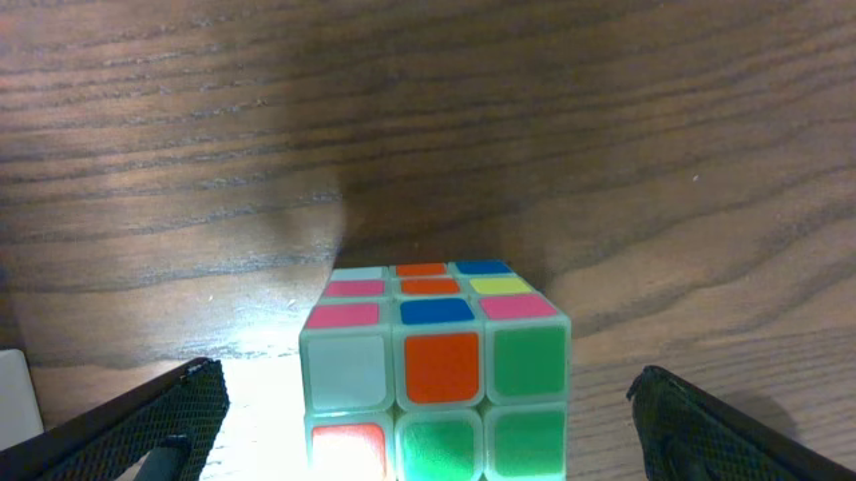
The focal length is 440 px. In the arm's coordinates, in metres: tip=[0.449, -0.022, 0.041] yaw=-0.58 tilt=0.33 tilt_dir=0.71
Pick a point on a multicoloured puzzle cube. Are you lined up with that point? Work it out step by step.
Multicoloured puzzle cube: at (435, 340)
Going straight down, the gripper lands at: (423, 397)
Gap right in the picture ~ 0.001 m
Gap up in the picture ~ 0.014 m
Picture right, in the arm's axes = (cos(yaw), sin(yaw)) = (cos(-0.58), sin(-0.58)) = (0.836, -0.548)
Picture up, in the arm's axes = (-sin(yaw), cos(yaw)) = (0.548, 0.836)
Move = gap right * picture right + gap up * picture up = 0.001 * (0.836, -0.548) + 0.014 * (0.548, 0.836) = (0.009, 0.011) m
Goal = tip + move = (0.449, -0.022) + (0.009, 0.011) = (0.458, -0.011) m
Length of the move = sqrt(0.009**2 + 0.011**2) = 0.014 m
Lined up (within 0.02 m)? 0.014 < 0.02, so yes
